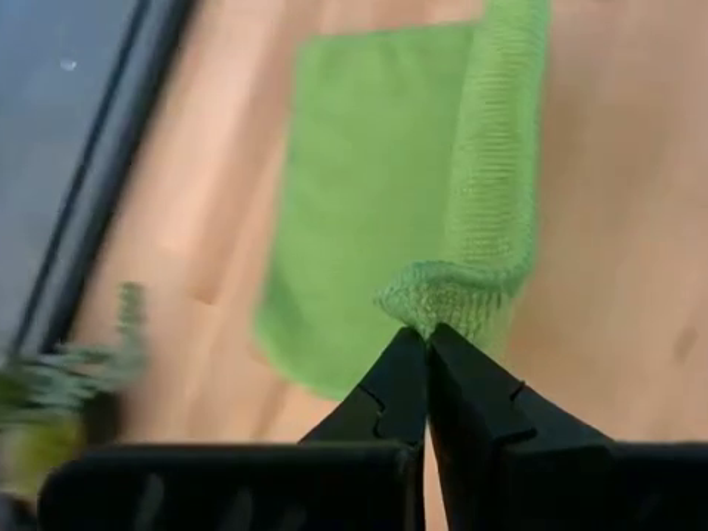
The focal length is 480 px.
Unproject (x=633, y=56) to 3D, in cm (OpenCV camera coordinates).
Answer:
(19.7, -14.7, 32.7)

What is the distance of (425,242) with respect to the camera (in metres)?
0.358

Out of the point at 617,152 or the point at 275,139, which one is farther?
the point at 275,139

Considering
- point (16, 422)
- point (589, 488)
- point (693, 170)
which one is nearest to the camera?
point (589, 488)

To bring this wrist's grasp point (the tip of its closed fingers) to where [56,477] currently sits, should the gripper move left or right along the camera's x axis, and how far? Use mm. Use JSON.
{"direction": "left", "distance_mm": 36}

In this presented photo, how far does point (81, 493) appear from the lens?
3.6 centimetres

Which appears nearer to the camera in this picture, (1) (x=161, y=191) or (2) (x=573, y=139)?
(2) (x=573, y=139)

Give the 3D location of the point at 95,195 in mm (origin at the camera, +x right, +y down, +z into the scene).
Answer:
(-254, -69, 477)

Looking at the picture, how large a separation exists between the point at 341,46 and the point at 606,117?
8.94 inches

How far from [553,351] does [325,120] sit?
10.25 inches

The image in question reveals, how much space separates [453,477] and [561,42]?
36.6 cm

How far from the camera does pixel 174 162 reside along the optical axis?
465 millimetres

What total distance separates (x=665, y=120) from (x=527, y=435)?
13.26 inches

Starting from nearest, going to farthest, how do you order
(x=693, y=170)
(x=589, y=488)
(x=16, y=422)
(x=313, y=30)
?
(x=589, y=488), (x=693, y=170), (x=16, y=422), (x=313, y=30)

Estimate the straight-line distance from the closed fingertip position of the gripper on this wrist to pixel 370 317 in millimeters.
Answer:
255

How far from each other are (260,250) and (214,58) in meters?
0.205

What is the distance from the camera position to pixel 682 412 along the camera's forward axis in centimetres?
27.9

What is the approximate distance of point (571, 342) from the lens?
1.014ft

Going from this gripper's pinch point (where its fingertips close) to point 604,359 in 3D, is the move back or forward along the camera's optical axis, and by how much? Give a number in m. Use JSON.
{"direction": "forward", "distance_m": 0.191}

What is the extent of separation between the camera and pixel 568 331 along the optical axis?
311mm

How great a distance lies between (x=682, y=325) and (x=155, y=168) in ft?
1.501

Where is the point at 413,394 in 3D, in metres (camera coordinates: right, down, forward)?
(0.009, 0.020, 0.072)

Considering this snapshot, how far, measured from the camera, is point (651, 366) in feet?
0.949

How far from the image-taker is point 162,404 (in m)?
0.417

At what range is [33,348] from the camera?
46.5 cm

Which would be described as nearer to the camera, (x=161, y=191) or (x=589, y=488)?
(x=589, y=488)

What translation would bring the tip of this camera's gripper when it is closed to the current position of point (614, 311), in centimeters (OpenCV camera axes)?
(15.5, 1.0, 19.4)
